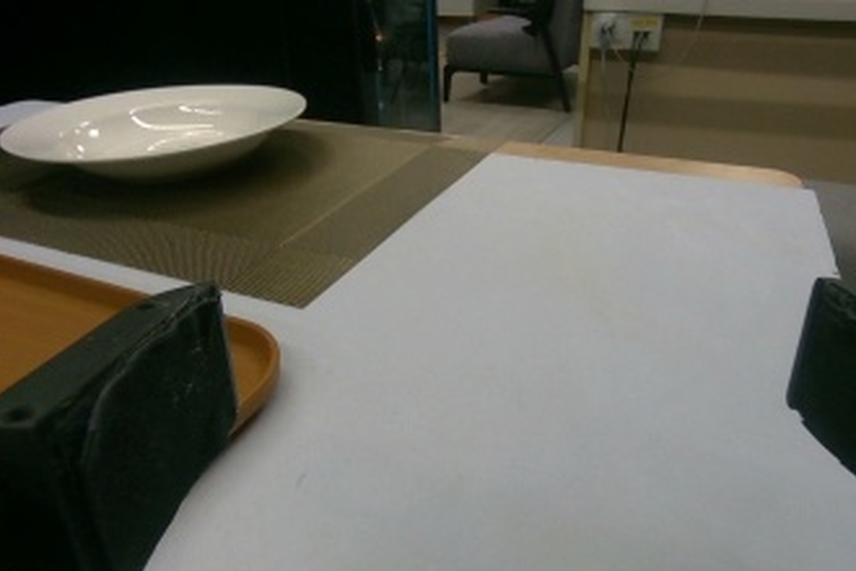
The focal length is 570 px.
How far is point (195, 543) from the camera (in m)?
0.162
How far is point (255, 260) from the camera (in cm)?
30.9
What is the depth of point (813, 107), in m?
1.327
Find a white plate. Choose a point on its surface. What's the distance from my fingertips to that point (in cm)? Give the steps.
Where the fingertips would meet: at (515, 344), depth ≈ 11.2 cm
White plate: at (149, 123), depth ≈ 48.6 cm
Forward = object depth − fingertip depth = 48.6 − 11.2 = 37.4 cm
Right of the fingertips ≈ -28.8 cm
Down from the fingertips ≈ -16.9 cm
Straight-line distance = √(forward² + right² + down²) = √(37.4² + (-28.8)² + (-16.9)²) = 50.1 cm
